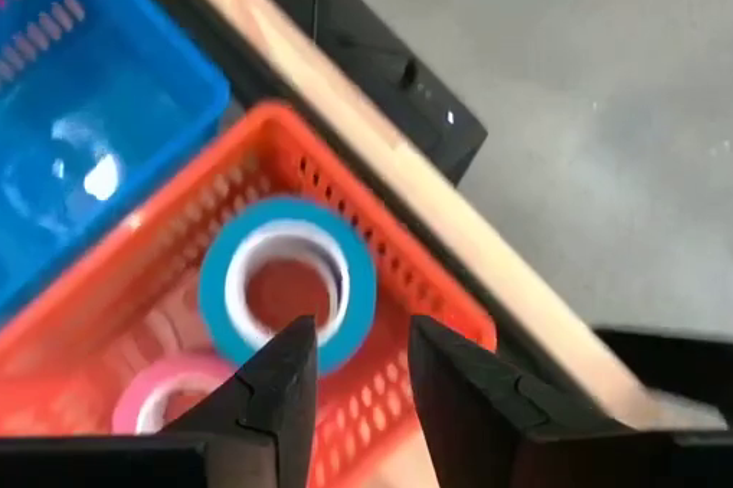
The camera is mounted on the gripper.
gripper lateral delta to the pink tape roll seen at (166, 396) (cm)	7.2 left
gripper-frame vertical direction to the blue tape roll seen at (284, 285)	down
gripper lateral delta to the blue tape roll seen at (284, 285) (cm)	2.8 left
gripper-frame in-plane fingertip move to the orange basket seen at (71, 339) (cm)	10.9 left and 3.9 down
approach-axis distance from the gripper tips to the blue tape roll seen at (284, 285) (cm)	8.8
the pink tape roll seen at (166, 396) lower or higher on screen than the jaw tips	lower
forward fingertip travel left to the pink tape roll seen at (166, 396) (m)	0.053
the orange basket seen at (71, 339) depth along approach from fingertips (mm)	61
